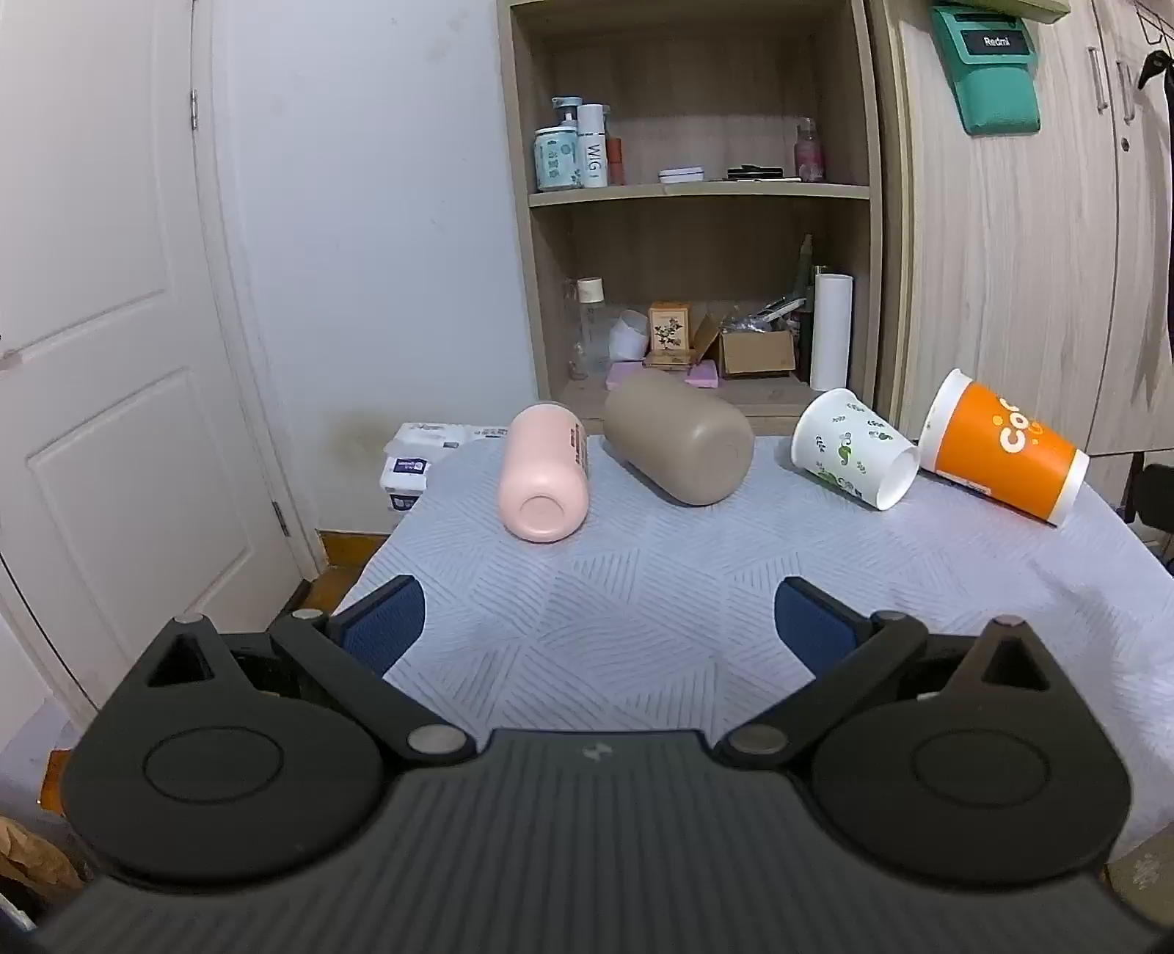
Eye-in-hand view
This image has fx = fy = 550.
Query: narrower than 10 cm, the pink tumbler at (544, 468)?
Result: Yes
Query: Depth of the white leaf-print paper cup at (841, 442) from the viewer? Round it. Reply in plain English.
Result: Close to 36 cm.
